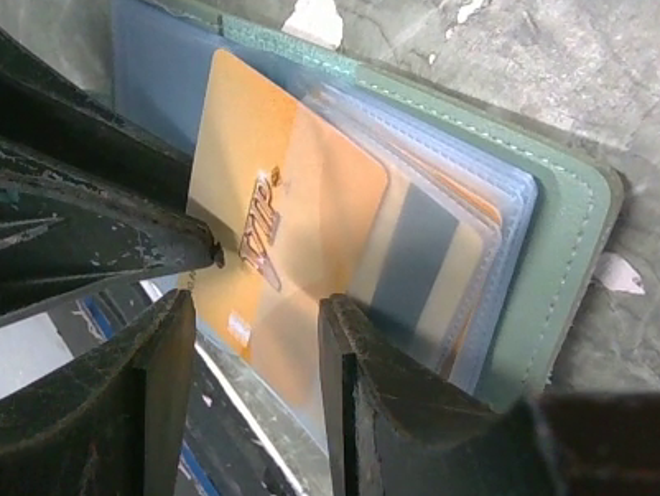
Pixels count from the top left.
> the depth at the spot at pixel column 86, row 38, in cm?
22.0 centimeters.
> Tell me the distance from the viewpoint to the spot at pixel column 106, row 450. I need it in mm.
79 millimeters.
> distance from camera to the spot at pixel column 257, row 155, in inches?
5.8 inches.
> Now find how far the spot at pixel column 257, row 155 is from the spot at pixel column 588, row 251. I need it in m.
0.073 meters.
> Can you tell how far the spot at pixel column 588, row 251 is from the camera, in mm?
110 millimeters.
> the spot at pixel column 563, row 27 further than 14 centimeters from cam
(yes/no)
No.
